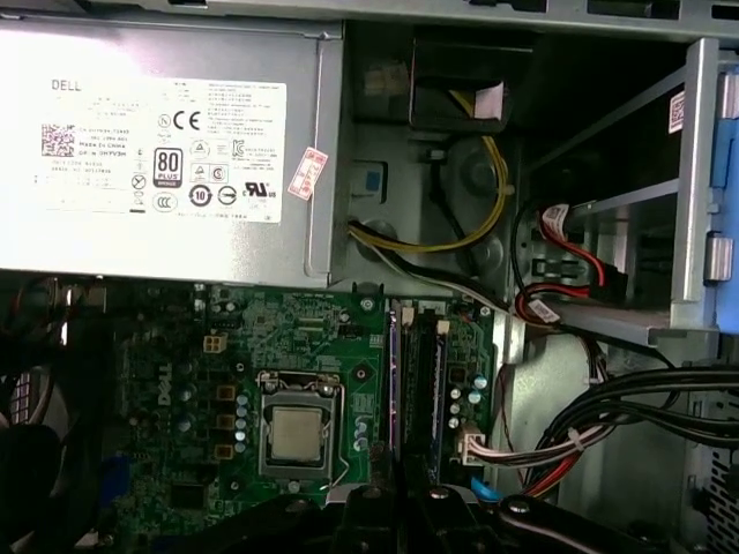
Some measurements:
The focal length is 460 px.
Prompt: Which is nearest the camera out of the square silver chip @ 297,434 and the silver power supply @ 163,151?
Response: The silver power supply

